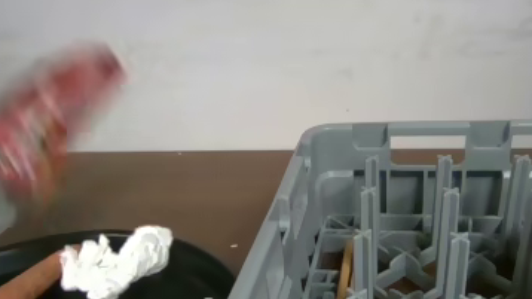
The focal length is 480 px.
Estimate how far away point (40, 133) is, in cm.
34.1
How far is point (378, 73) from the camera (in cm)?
57.4
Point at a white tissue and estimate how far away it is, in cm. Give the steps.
Position in the image: (100, 271)
Edges: (61, 278), (168, 255)
Span in pixels = sqrt((168 - 61)^2 + (278 - 255)^2) = 109 px
Physical span: about 9.5 cm
Depth = focal length * physical span / span in pixels = 480 * 9.5 / 109 = 41.8 cm
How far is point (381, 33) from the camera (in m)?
0.550
